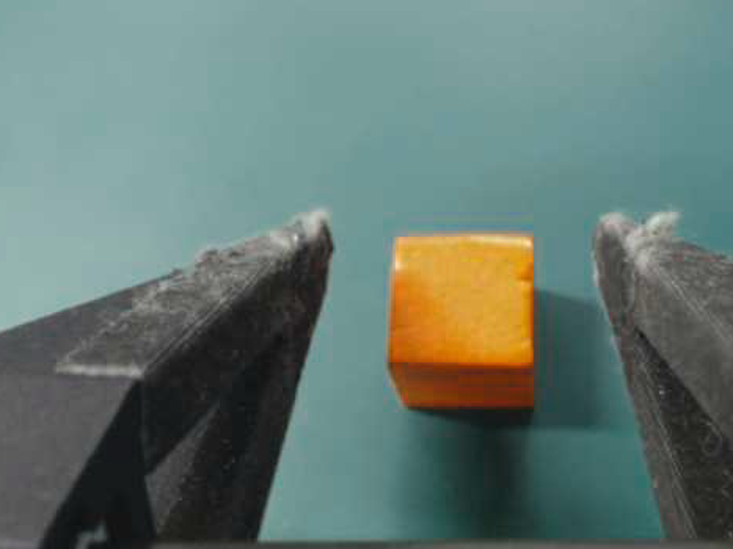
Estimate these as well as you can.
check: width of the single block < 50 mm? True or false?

true

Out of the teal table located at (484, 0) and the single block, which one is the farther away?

the teal table

